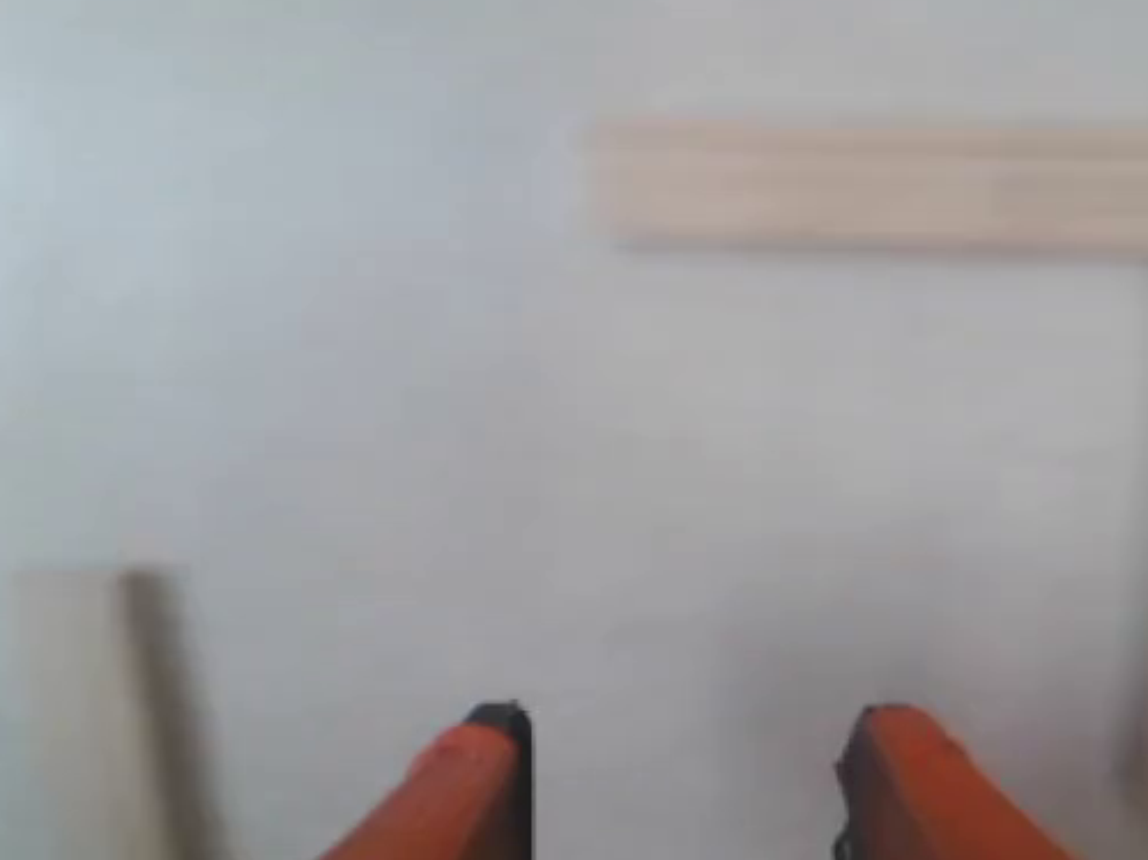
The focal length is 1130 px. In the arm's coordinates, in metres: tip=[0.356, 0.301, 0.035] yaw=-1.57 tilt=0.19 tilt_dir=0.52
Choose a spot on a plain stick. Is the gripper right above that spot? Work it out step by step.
Plain stick: pixel (900, 182)
Going straight down, the gripper lands at: (726, 638)
Offset right in the image ~ 0.022 m
Offset up in the image ~ 0.066 m
Image right, in the arm's axes = (cos(yaw), sin(yaw)) = (cos(-1.57), sin(-1.57)) = (0.001, -1.000)
Image up, in the arm's axes = (-sin(yaw), cos(yaw)) = (1.000, 0.001)
Move = offset right * image right + offset up * image up = 0.022 * (0.001, -1.000) + 0.066 * (1.000, 0.001) = (0.066, -0.022) m
Goal = tip + move = (0.356, 0.301) + (0.066, -0.022) = (0.422, 0.279) m
Distance to move = sqrt(0.066**2 + (-0.022)**2) = 0.070 m
Lined up (within 0.02 m)? 0.070 >= 0.02, so no
